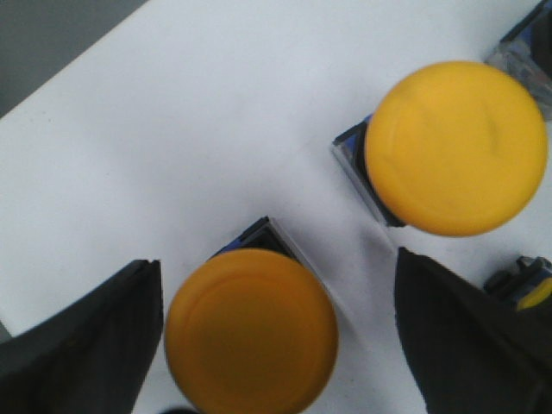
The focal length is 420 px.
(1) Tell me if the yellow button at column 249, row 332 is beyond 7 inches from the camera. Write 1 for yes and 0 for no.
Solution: 0
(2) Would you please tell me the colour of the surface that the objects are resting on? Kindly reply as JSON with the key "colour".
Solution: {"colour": "white"}
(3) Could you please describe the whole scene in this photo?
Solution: This is a close-up view of a pale, whitish surface with a few small objects on it, including two with large rounded orange-yellow tops above dark bases. Two blurry black shapes, probably the gripper's fingers, reach in from the bottom corners. A dark grey area fills the top left corner.
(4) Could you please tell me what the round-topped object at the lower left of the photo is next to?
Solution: It is next to the blurry black shape at the bottom left, which is probably a gripper finger.
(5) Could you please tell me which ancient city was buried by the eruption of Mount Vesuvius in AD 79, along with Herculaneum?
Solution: Pompeii
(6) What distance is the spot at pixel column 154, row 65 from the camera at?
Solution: 6.7 inches
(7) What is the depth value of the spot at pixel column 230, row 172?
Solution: 6.6 inches
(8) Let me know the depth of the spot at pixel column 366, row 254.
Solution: 6.5 inches
